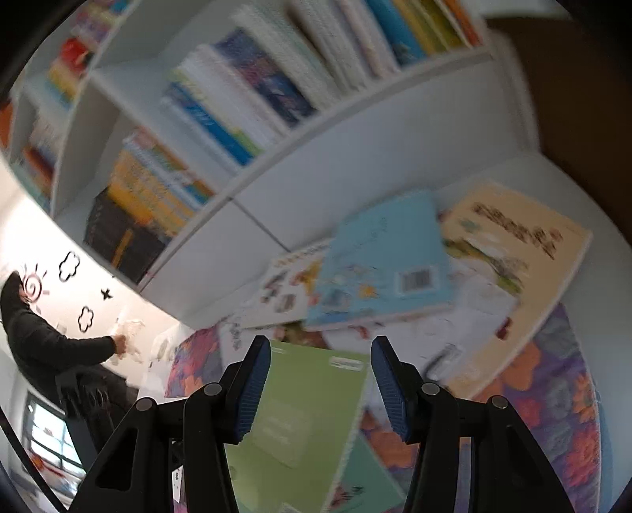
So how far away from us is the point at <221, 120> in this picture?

31.9 centimetres.

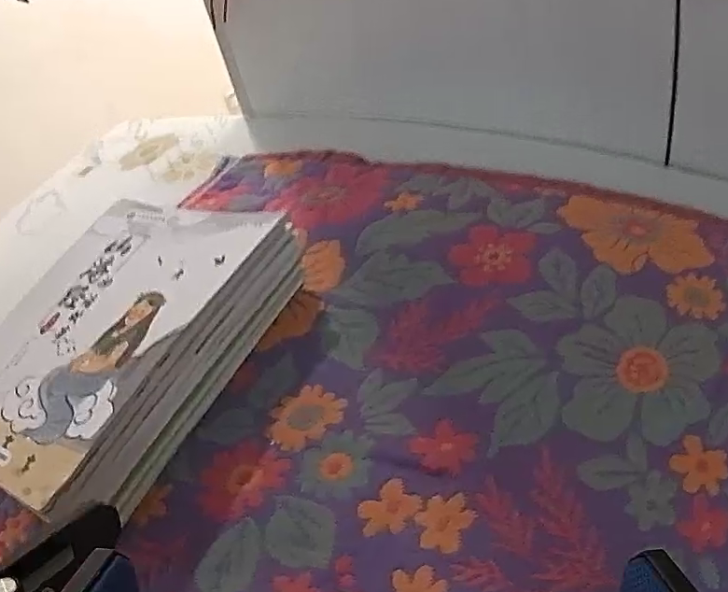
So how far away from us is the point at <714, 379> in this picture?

28.0 centimetres.

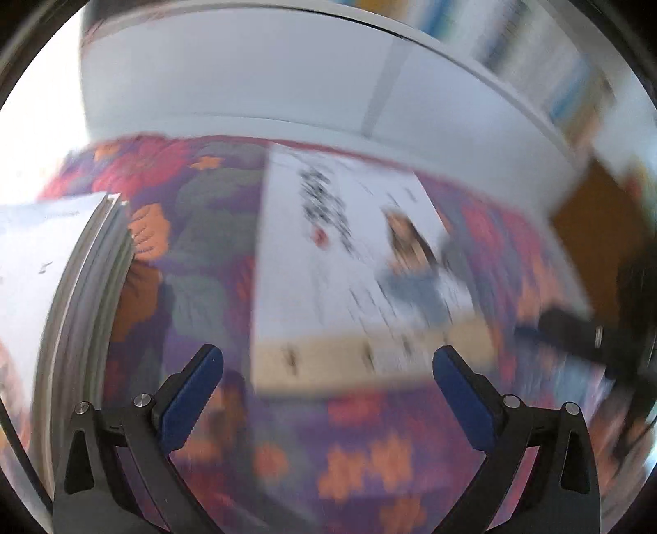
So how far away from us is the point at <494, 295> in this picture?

20.3 centimetres.

